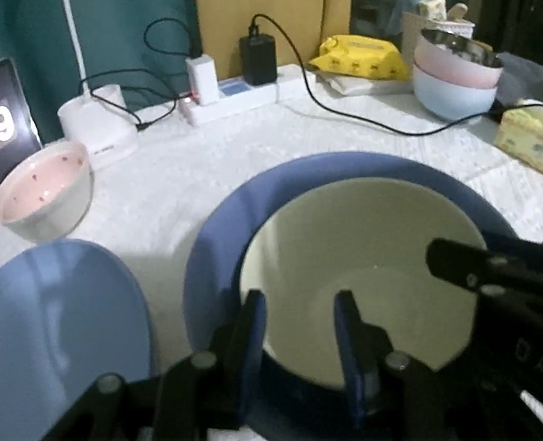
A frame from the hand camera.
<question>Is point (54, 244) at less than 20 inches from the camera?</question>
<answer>Yes</answer>
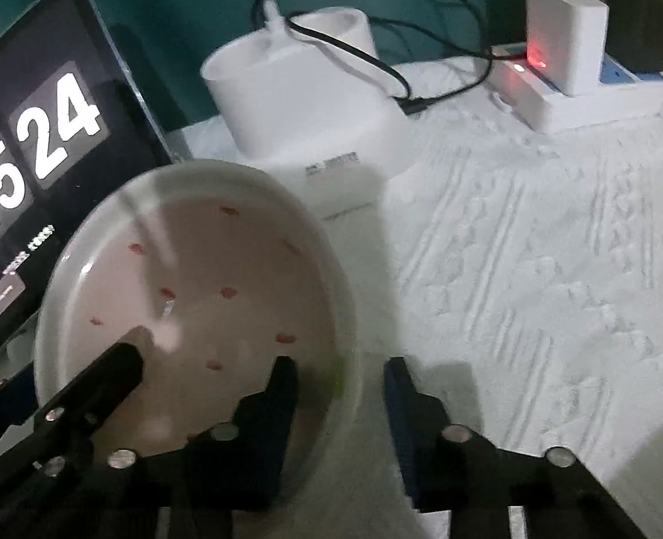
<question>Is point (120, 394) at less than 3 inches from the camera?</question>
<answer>No</answer>
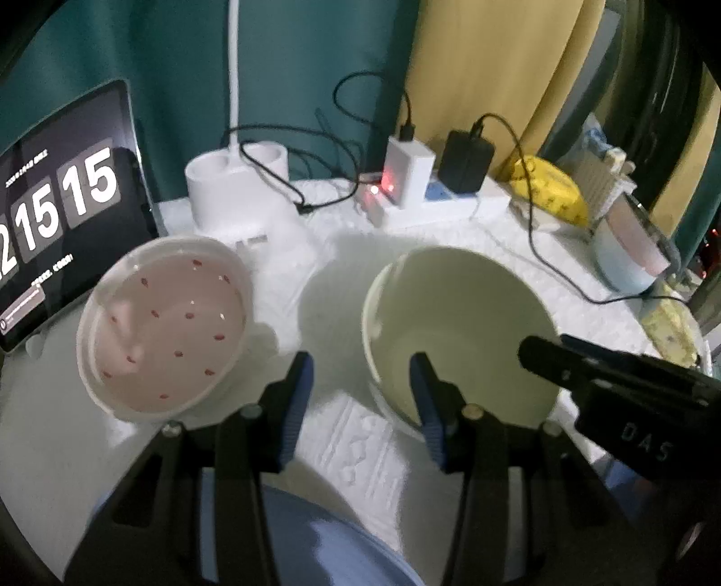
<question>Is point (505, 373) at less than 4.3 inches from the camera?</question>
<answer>No</answer>
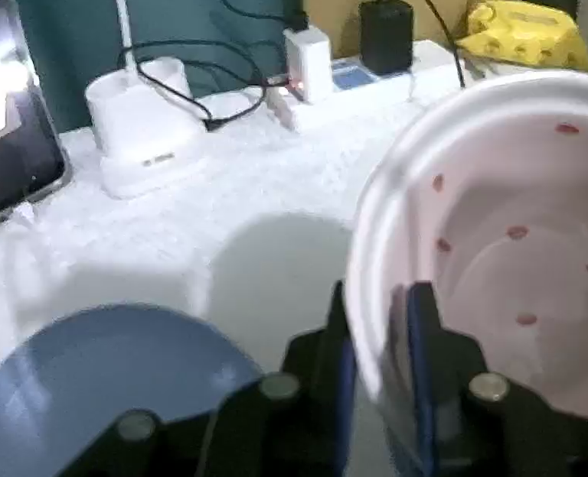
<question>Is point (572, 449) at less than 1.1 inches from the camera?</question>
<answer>No</answer>
